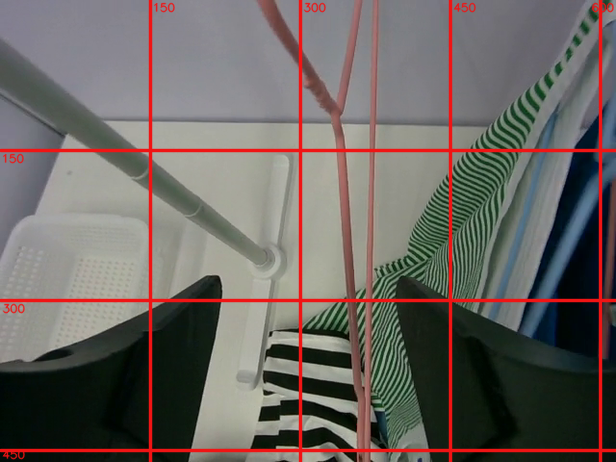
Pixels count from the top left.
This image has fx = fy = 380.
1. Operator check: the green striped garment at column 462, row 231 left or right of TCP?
right
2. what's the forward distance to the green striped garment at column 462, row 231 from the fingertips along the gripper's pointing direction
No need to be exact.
about 156 mm
